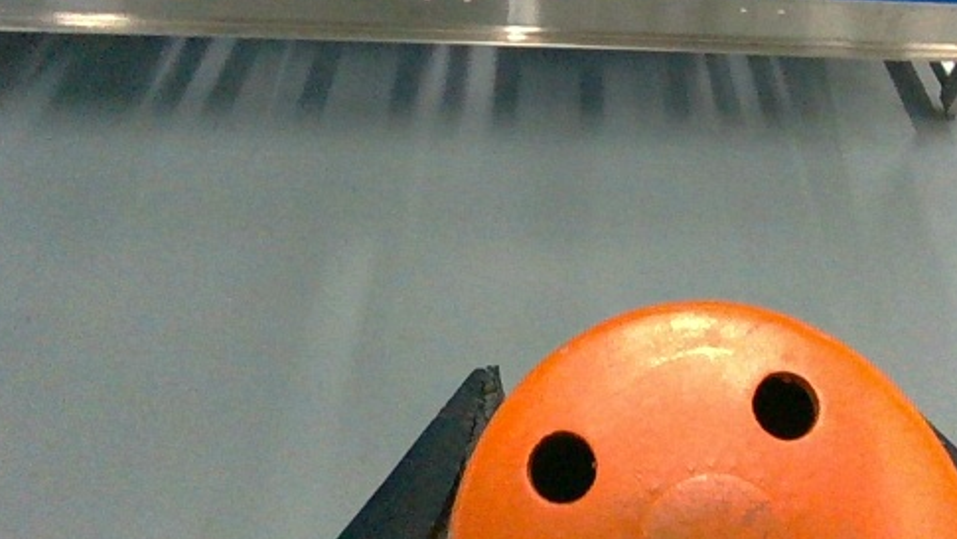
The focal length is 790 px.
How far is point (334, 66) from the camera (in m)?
1.572
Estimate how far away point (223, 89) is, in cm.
150.1
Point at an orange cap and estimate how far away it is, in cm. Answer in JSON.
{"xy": [721, 476], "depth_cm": 6.6}
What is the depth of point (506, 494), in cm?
6.8
